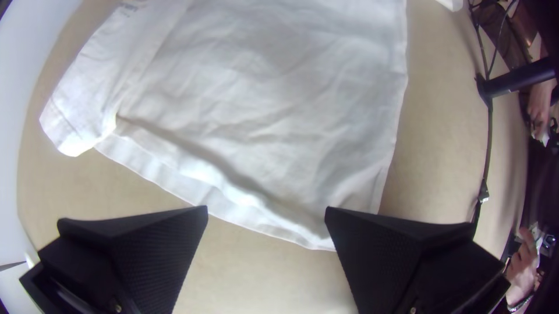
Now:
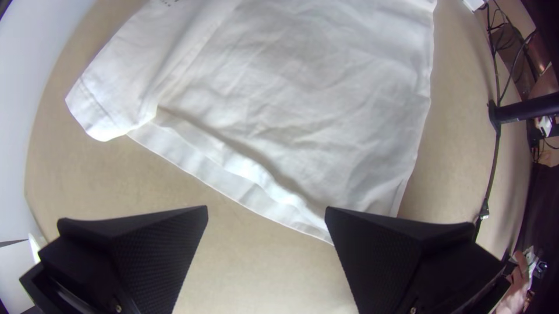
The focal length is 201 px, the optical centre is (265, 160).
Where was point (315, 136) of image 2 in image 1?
[273, 128]
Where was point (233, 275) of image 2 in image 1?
[205, 283]
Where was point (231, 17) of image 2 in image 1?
[183, 18]
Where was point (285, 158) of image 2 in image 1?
[240, 155]
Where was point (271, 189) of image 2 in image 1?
[227, 190]
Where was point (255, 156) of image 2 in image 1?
[209, 156]
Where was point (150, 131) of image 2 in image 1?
[113, 141]
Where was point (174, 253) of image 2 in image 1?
on the gripper
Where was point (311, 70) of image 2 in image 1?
[265, 59]
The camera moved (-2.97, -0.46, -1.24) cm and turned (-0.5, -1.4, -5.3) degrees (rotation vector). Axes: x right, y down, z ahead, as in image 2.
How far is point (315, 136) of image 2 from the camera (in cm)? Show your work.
Match in image 1: (273, 128)
Lens distortion: small
Corrected for the turn = (273, 128) rotated by (0.5, 1.4, 5.3) degrees = (281, 127)
Disparity in x = 281 - 315 = -34 px
Pixels from centre = 281 - 265 = 16 px
Depth = (focal length * move right - pixels from centre * move ahead) / disparity = (201 * (-2.97) - 16 * (-1.24)) / (-34) = (-596.97 - (-19.84)) / (-34) = -577.13 / (-34) = 17.0 cm
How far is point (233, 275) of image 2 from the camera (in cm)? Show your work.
Match in image 1: (205, 283)
Lens distortion: too large to triangulate
Estimated depth: about 16.4 cm
